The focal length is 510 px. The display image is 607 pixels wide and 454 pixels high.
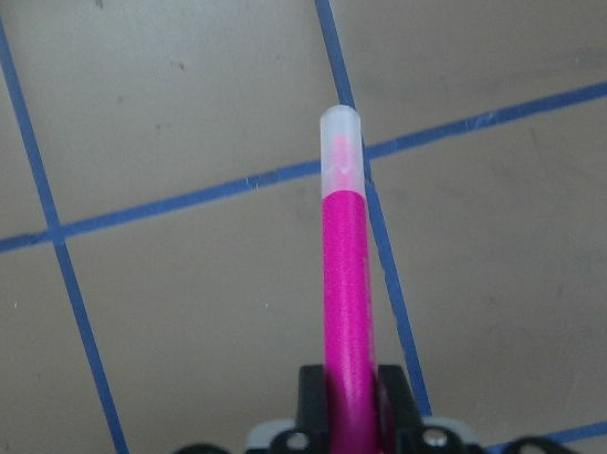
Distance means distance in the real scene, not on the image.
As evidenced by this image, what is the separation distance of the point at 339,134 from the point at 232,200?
211 mm

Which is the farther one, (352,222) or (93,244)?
(93,244)

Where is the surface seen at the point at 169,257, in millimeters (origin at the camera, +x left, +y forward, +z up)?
(101, 392, -23)

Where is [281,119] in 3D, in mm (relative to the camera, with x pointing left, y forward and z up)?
(16, 370, 77)

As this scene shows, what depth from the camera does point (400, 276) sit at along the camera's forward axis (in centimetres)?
37.5

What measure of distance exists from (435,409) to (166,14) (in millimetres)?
350

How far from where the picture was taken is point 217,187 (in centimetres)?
38.1

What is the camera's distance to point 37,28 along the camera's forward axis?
1.247ft

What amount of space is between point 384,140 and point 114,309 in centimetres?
24.2

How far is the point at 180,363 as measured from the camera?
402 mm

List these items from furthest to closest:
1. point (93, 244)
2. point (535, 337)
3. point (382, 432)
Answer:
point (93, 244)
point (535, 337)
point (382, 432)

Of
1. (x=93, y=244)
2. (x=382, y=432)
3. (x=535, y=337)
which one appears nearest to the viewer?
(x=382, y=432)

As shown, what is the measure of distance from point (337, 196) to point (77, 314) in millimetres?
310

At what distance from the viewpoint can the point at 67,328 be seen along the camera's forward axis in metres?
0.41

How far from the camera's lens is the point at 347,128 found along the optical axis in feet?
0.60

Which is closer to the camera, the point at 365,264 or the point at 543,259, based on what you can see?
the point at 365,264

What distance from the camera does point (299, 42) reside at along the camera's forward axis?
36.2 cm

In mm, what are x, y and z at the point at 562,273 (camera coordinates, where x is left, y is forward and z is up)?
(-184, 363, -33)

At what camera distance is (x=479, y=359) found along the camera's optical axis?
0.38 meters

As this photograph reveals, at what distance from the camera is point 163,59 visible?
0.37m

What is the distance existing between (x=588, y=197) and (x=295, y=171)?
207 millimetres

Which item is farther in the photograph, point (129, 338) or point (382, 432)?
point (129, 338)

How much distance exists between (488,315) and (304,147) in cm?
18.0
